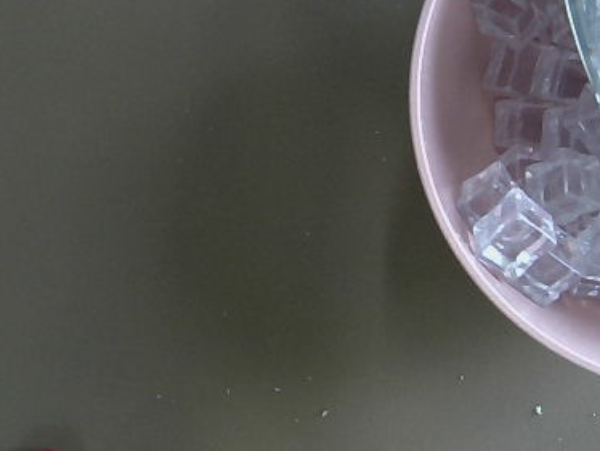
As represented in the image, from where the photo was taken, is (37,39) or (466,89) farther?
(37,39)

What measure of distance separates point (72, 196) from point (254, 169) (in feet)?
0.288

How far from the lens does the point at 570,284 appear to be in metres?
0.282

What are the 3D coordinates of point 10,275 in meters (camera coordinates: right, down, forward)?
(-0.138, 0.024, 0.365)

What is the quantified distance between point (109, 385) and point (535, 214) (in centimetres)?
21.5

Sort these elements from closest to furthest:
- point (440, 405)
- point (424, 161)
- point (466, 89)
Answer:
point (424, 161), point (466, 89), point (440, 405)

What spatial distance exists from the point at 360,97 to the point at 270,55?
0.153ft

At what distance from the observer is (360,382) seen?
350 mm

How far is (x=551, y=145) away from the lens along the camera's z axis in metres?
0.298

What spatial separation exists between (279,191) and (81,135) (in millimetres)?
99

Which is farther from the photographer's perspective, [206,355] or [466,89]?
[206,355]

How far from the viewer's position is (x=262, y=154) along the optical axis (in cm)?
35.2

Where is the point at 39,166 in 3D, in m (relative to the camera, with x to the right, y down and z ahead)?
(-0.124, -0.028, 0.363)

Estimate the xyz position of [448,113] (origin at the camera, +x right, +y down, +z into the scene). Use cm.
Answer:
(6.0, -4.6, 29.7)

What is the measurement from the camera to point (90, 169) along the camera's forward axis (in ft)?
1.182

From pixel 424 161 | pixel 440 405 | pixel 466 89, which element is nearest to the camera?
pixel 424 161

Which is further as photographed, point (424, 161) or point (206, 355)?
point (206, 355)

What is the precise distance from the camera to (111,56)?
358 mm

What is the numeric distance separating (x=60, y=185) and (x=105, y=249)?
0.037m

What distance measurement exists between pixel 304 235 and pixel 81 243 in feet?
0.350

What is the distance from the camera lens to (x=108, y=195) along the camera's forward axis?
0.360 meters

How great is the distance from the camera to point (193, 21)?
1.161ft

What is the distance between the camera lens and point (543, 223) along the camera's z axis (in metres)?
0.271
